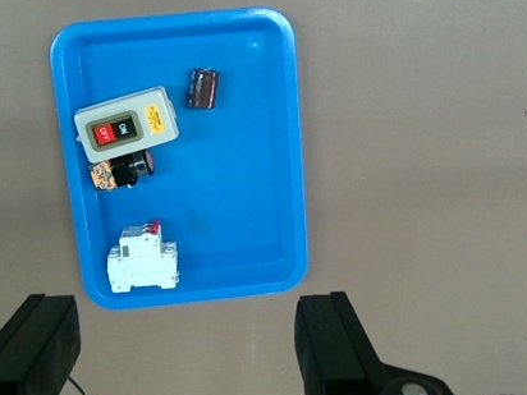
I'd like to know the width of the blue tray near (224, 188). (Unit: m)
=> 0.260
